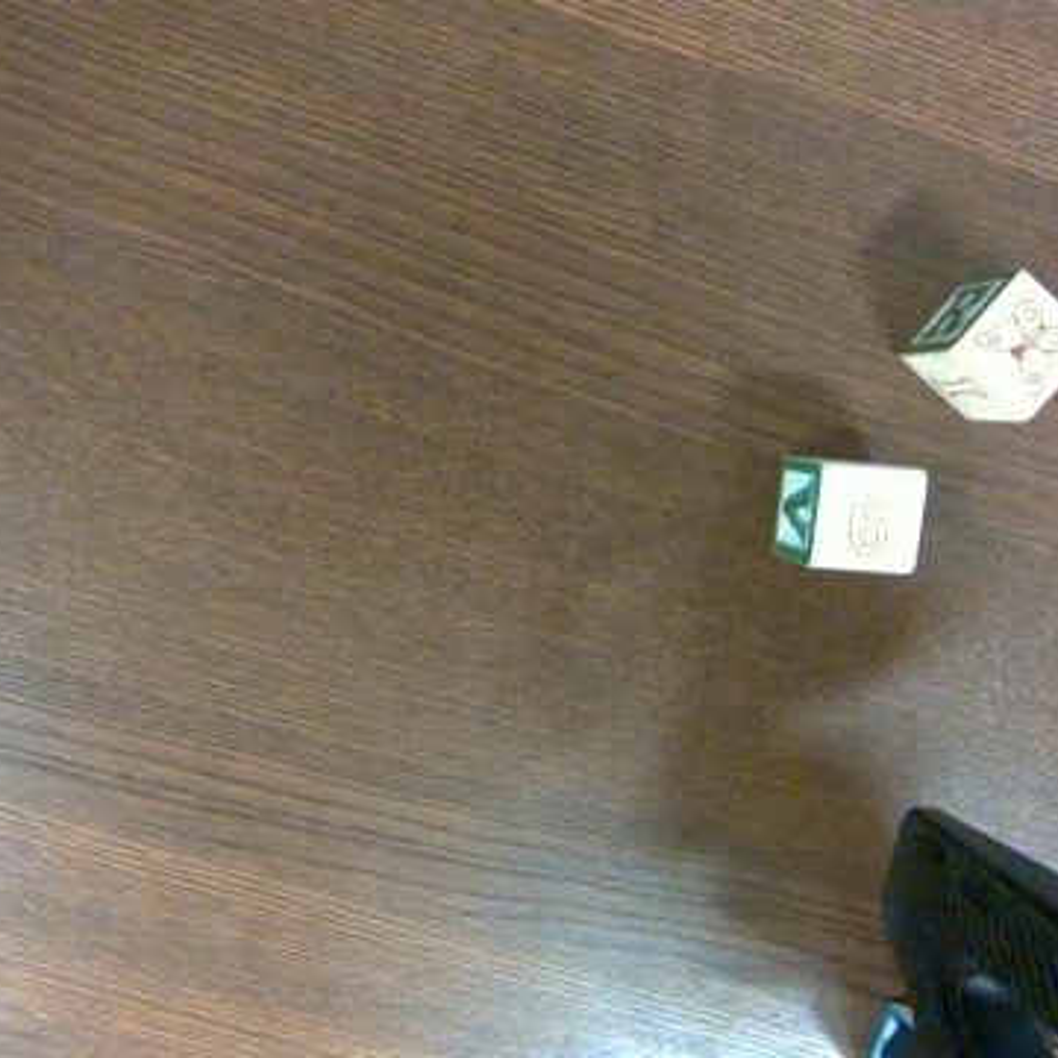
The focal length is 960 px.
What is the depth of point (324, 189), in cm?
28.4
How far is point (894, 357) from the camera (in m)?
0.294
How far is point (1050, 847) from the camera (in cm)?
31.5
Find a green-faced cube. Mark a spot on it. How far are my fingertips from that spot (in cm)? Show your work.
Where the fingertips would meet: at (416, 871), depth ≈ 9.5 cm
Green-faced cube: at (1000, 348), depth ≈ 26.1 cm
Ahead = object depth - fingertip depth = 26.1 - 9.5 = 16.6 cm
Right of the fingertips ≈ 15.9 cm
Down from the fingertips ≈ -8.5 cm
Total distance = √(ahead² + right² + down²) = √(16.6² + 15.9² + (-8.5)²) = 24.5 cm
